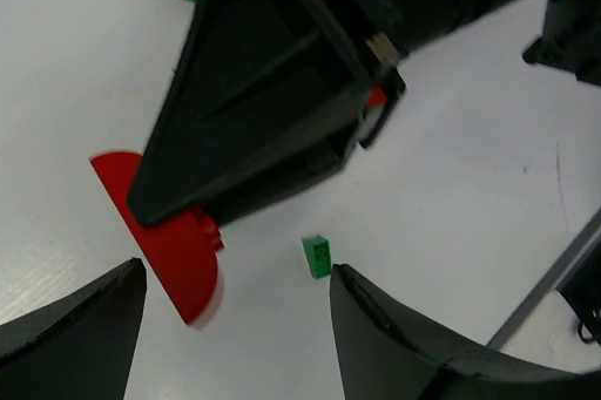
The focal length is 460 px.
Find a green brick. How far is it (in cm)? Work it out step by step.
Location: (315, 246)
Edge pixels: (313, 236), (323, 275)
Size in the image = √((323 - 313)² + (275 - 236)²) = 40 px
Physical size ≈ 3.5 cm
Depth = focal length × physical size / size in the image = 460 × 3.5 / 40 = 40.2 cm
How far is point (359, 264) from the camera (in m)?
0.408
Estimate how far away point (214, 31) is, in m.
0.148
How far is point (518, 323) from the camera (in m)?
0.440
